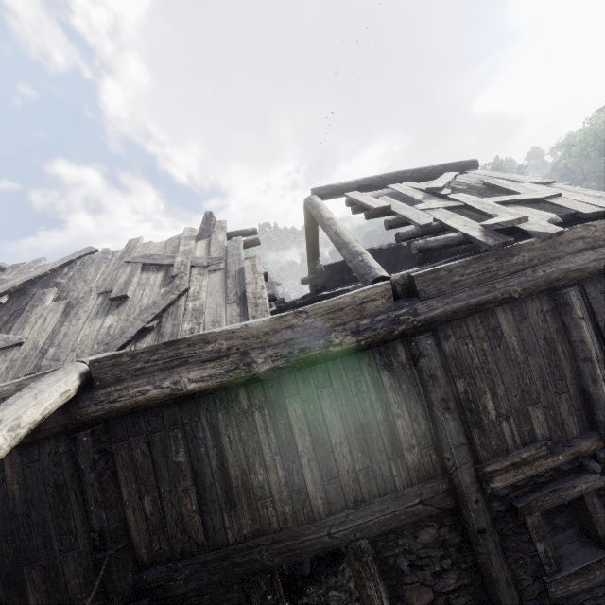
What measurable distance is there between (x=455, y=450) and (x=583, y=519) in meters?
2.50

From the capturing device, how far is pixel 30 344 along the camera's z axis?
5.54 meters

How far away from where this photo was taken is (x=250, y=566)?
13.3 feet

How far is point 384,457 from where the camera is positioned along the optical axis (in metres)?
4.31

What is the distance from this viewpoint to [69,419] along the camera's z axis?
3.92m

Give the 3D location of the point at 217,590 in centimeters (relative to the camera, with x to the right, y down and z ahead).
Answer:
(-114, 387, 407)

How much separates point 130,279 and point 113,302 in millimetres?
640

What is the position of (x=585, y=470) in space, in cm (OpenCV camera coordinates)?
(417, 247, 446)

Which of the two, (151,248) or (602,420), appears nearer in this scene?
(602,420)

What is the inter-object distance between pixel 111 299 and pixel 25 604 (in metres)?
4.59

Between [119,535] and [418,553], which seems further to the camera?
[418,553]

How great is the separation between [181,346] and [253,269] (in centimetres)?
259

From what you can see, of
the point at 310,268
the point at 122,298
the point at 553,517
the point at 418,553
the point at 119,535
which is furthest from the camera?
the point at 310,268

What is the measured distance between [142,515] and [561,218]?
7896 mm

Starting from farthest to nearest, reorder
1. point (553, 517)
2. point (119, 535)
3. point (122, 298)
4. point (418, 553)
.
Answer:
point (553, 517), point (122, 298), point (418, 553), point (119, 535)

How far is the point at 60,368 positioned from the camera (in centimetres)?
399

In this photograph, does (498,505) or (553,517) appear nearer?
(498,505)

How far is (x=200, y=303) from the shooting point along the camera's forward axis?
5852mm

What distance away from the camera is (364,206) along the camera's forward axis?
7.20 meters

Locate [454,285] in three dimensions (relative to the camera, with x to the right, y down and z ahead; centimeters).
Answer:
(225, -26, 449)

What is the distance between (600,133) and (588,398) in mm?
33083

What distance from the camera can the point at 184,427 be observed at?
4.16 meters

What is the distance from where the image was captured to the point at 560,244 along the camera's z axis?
4.63m
